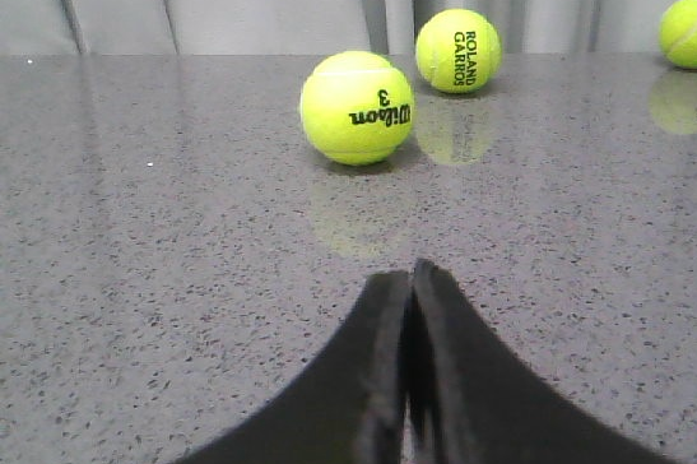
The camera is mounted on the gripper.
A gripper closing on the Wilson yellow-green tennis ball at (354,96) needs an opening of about 6.6 cm.
